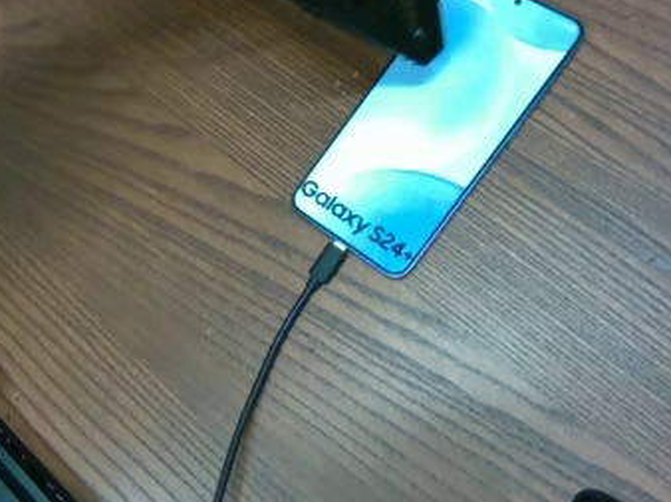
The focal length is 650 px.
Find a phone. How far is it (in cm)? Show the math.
Position in the image: (433, 122)
Edges: (381, 74), (492, 157)
Size in the image = √((492 − 381)² + (157 − 74)²) = 139 px
Real size ≈ 7.4 cm
Depth = focal length × real size / size in the image = 650 × 7.4 / 139 = 34.6 cm
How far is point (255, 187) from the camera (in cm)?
36.1
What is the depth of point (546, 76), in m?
0.319
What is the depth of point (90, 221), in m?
0.389
